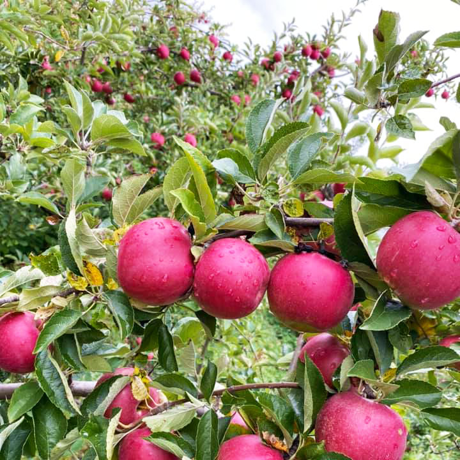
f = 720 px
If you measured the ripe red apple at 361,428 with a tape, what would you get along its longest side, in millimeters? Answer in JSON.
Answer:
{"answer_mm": 73}
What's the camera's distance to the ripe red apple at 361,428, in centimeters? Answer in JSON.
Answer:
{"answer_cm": 57.2}
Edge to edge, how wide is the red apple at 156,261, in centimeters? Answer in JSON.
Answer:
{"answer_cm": 7.2}
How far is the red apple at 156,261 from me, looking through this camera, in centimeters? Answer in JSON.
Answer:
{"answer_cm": 58.2}
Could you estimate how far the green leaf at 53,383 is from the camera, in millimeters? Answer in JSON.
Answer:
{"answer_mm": 638}
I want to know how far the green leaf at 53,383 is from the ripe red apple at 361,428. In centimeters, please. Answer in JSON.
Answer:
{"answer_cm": 26.9}
